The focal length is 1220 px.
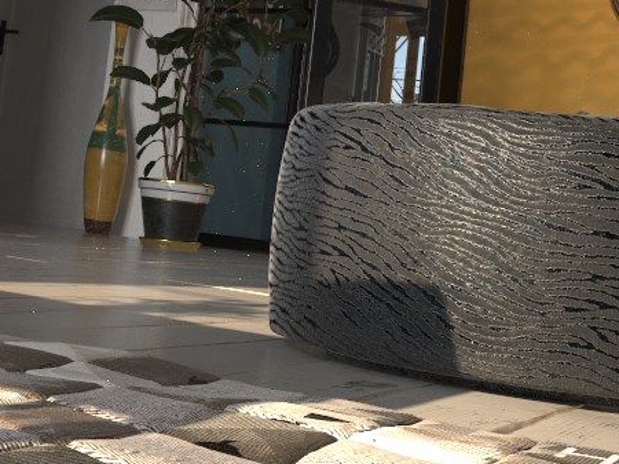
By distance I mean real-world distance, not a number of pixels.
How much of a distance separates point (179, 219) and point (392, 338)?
3984 millimetres

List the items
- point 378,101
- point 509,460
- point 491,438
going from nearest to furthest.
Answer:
point 509,460, point 491,438, point 378,101

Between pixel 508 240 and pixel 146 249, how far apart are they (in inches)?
138

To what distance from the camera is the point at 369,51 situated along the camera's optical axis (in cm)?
558

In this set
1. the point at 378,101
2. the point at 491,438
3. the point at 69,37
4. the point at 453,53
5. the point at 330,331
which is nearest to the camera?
the point at 491,438

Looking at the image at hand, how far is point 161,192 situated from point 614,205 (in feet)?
13.4

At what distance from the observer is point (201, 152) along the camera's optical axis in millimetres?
6235

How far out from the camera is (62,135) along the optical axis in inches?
271

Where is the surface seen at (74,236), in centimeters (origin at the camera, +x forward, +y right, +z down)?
(538, -104, 2)

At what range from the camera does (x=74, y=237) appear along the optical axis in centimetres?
520

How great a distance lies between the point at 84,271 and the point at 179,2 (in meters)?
3.49

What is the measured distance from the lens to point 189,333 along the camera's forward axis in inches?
68.9

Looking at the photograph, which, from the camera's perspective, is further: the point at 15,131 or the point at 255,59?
the point at 15,131

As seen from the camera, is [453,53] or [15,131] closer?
[15,131]

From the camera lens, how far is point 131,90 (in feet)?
20.5

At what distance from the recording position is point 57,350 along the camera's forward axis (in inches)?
46.4

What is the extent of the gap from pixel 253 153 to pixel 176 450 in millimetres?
5310

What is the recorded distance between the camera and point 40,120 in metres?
6.96

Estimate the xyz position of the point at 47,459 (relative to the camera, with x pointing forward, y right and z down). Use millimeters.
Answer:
(729, -155, 134)

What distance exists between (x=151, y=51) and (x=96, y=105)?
0.72m

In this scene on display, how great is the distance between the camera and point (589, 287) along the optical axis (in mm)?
1423

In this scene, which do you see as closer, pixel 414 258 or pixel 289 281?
pixel 414 258

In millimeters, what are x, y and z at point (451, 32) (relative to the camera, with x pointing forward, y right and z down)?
(8149, 952, -1335)
